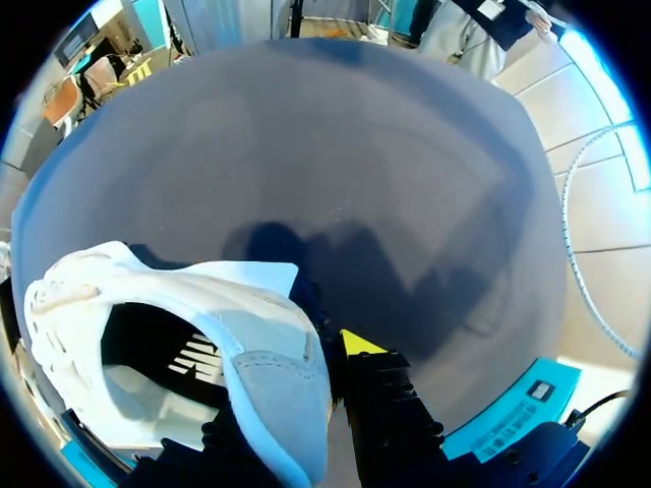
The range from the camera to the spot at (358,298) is 7.4 in.
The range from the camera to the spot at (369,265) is 7.5 in.
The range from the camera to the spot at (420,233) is 8.0 in.
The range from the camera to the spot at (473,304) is 8.3 in.
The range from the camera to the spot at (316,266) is 7.2 in.
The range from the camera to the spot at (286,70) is 7.5 in.
